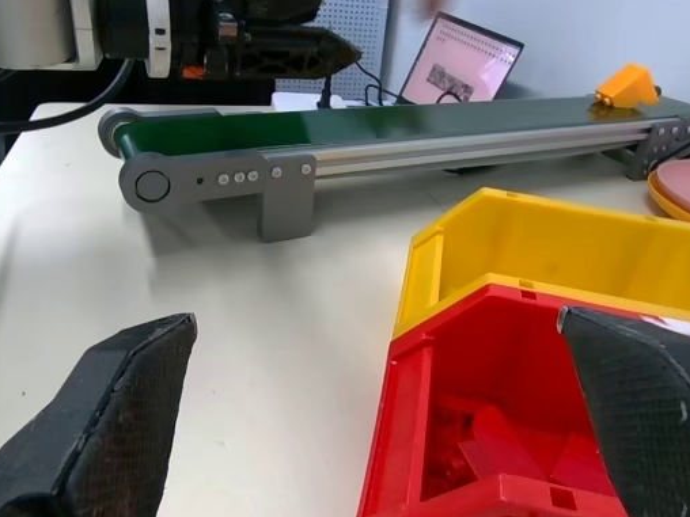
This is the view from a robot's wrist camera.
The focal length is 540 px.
(1) What distance separates the spot at column 165, row 471 from the spot at column 276, row 259 in millimeters? Return JSON.
Solution: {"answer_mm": 329}
(2) Measured from the camera, is the spot at column 117, row 430 farther than the spot at column 586, row 341? Return JSON.
Solution: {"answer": false}
(3) How far from the camera would you say the spot at column 75, row 286 is in millimeters? Return JSON.
Solution: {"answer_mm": 356}
(4) depth from camera for the spot at column 624, row 171
Measure in millimeters. Return JSON.
Solution: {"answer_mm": 687}
(5) Tell me the distance from the viewpoint to the spot at column 276, row 259. Measure in millimeters. Return JSON.
Solution: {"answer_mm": 408}
(6) Estimate the extra distance from the camera to the spot at column 292, row 208 compared with the spot at column 165, row 471. Measure in millimeters. Return JSON.
Solution: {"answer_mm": 342}
(7) How far does the spot at column 75, row 286 sit from the spot at column 292, row 208 in millimeters? Return JSON.
Solution: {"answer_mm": 168}
